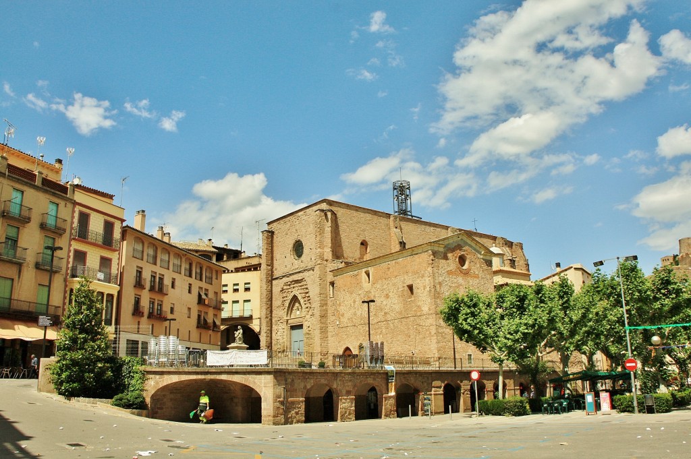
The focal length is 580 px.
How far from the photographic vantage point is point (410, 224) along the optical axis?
52.0 m

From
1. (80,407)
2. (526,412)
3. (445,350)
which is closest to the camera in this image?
(80,407)

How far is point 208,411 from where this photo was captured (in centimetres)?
2688

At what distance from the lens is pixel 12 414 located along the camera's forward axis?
20.2 metres

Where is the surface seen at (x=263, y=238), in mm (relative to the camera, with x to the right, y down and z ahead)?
(-7234, 833, 50969)

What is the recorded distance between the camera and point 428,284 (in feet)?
128

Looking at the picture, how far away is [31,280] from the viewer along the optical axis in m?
33.0

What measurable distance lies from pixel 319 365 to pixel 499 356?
372 inches

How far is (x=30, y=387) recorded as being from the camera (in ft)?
90.5

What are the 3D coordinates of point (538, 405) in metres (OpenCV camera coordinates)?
(10.22, 9.35, 30.66)

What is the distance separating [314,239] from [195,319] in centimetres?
1363

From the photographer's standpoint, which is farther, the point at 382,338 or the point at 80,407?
the point at 382,338

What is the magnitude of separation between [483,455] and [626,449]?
3.51 metres

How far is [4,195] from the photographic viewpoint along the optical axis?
106ft

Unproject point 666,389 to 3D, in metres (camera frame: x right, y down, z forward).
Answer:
(18.62, 9.28, 33.53)

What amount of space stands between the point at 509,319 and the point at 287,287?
898 inches

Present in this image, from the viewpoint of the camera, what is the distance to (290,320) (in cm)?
4825

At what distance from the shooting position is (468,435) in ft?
66.5

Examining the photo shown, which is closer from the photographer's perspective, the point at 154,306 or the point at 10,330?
the point at 10,330

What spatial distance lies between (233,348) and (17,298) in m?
12.7

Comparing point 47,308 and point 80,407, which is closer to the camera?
point 80,407

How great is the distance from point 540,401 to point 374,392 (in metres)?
9.60

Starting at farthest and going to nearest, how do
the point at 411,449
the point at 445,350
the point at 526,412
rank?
the point at 445,350
the point at 526,412
the point at 411,449
